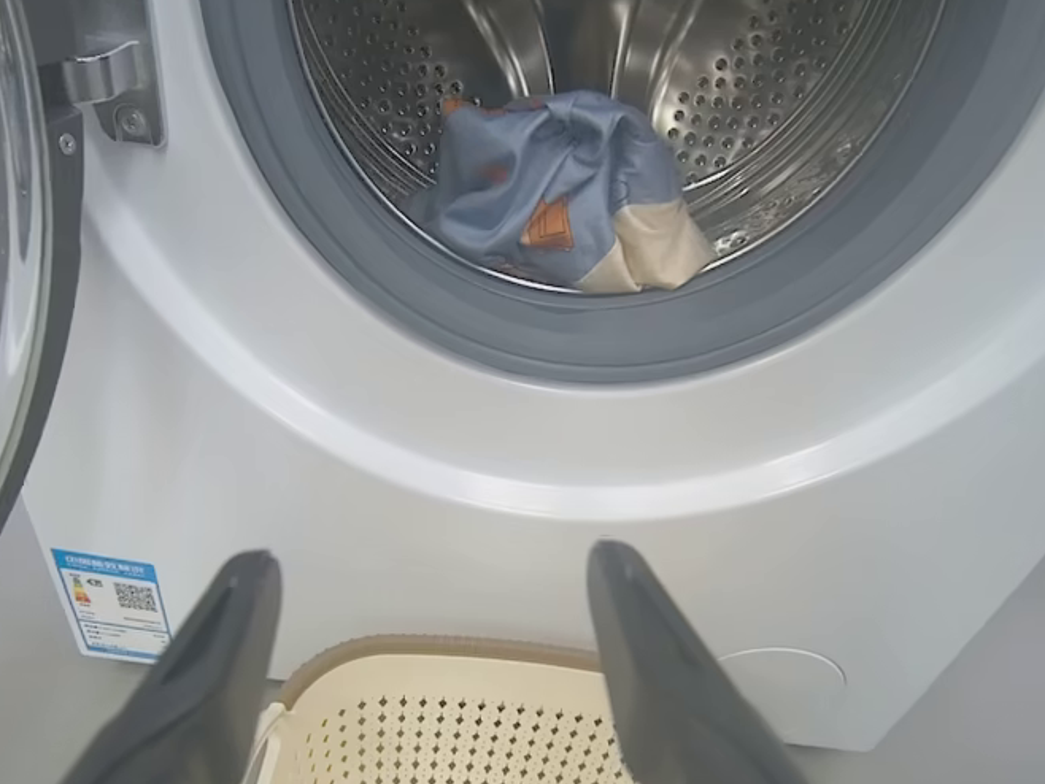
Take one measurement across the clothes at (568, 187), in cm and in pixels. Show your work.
Real size ≈ 13.8 cm
Edge pixels: (438, 152), (694, 221)
Size in the image = sqrt((694 - 438)^2 + (221 - 152)^2) = 265 px
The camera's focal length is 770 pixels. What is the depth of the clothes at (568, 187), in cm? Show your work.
Distance from the camera = focal length * real size / size in the image = 770 * 13.8 / 265 = 40.1 cm
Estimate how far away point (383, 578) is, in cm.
44.6
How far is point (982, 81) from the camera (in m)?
0.275
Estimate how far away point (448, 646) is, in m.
0.435
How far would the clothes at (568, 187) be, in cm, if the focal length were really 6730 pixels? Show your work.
Distance from the camera = focal length * real size / size in the image = 6730 * 13.8 / 265 = 350.5 cm
